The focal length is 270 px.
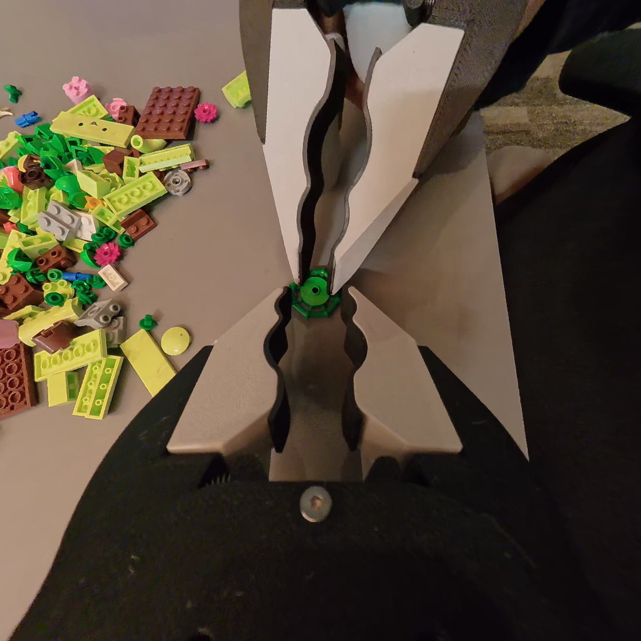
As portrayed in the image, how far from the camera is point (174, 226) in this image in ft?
0.549

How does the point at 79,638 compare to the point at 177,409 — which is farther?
the point at 177,409

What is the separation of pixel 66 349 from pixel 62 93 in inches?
7.53

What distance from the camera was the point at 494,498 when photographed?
0.179ft

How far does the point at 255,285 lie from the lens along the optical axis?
0.515 ft

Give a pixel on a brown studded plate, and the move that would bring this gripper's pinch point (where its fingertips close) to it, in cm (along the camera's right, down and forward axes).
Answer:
(168, 111), offset (-9.9, -12.2, 2.2)

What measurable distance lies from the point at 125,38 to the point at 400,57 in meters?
0.243

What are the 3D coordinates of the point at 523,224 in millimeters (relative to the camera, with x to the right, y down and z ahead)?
(124, -59, 165)

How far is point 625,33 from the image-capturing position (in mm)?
256

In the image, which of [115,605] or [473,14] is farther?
[473,14]

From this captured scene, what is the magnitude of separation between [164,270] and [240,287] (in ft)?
0.159

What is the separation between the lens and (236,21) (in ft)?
0.662

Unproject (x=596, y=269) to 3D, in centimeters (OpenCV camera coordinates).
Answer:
(14.4, -2.6, 14.0)

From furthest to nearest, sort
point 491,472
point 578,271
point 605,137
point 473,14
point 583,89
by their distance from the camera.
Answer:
point 583,89
point 605,137
point 578,271
point 473,14
point 491,472

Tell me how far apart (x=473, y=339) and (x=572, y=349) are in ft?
0.150

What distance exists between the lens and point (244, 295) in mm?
156

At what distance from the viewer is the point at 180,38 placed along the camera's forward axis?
200mm

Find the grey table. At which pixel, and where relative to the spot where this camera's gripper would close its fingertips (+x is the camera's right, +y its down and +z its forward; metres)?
[208,260], offset (-0.068, -0.022, 0.009)

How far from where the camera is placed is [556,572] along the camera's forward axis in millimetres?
45
